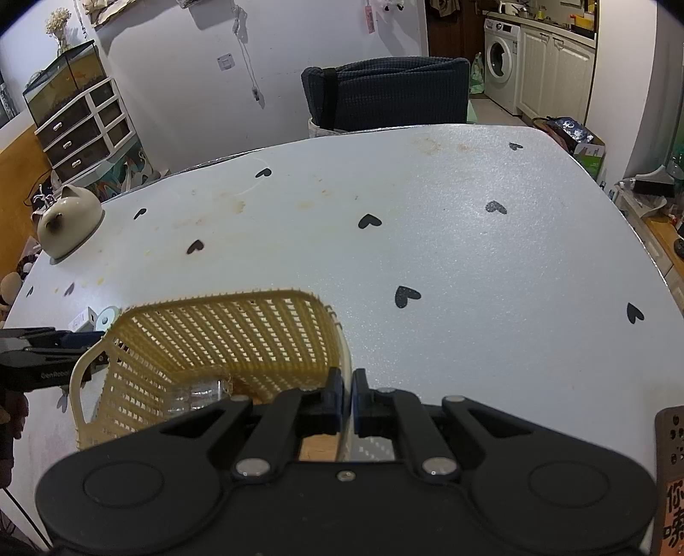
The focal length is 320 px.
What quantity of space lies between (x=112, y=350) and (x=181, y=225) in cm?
30.9

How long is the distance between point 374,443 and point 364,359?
86mm

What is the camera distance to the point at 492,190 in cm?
37.4

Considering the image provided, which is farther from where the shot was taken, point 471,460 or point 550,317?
point 550,317

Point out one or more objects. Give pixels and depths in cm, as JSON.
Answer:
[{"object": "white heart-patterned table", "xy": [427, 239], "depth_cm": 33.7}, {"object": "dark chair", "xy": [387, 92], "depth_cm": 57.7}]

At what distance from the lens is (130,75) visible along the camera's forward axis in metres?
0.764

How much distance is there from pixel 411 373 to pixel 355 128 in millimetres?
598

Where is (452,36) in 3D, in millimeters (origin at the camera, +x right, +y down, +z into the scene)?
(940, -2358, 2030)

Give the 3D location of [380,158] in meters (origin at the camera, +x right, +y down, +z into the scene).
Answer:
(0.049, -0.213, 0.452)

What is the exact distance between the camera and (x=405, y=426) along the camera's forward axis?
0.232ft

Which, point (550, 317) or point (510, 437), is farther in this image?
point (550, 317)

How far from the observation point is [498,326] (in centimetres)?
26.2

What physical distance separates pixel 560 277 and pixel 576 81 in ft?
6.110

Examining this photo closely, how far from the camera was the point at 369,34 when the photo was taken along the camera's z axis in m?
0.778

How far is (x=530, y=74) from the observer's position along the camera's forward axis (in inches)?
62.31

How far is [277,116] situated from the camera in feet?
3.321

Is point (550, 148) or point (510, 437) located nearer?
point (510, 437)

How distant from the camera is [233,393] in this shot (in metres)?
0.229
